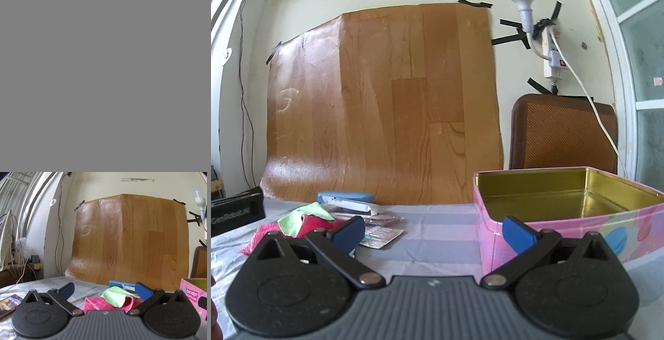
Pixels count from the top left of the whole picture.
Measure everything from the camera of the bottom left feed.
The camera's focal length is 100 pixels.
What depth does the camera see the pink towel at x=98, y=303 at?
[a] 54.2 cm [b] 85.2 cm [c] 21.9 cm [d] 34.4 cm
c
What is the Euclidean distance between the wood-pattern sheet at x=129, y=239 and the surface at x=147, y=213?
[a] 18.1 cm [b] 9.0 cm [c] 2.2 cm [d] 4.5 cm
a
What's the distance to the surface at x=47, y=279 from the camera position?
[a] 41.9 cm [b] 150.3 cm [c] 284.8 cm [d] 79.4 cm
a
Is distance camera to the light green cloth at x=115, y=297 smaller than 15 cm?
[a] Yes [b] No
b
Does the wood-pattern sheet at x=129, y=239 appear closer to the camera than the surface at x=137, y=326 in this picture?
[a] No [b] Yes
a
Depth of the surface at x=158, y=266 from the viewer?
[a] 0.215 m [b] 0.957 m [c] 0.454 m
c
